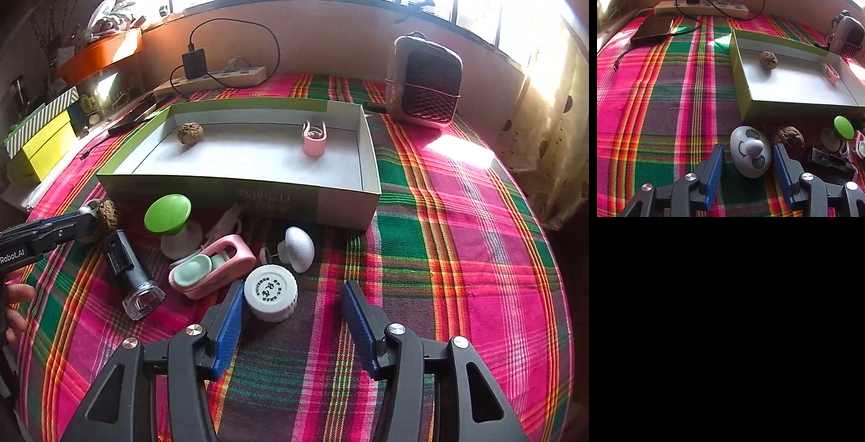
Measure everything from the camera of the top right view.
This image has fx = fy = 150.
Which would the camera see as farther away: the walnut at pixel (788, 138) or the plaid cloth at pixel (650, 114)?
plaid cloth

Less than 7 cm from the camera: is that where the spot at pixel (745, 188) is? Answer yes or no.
No

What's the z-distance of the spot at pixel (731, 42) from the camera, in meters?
0.210

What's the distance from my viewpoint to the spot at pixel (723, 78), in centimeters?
19.1

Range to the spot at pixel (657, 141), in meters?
0.126

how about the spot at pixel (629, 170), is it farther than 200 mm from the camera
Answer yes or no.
No

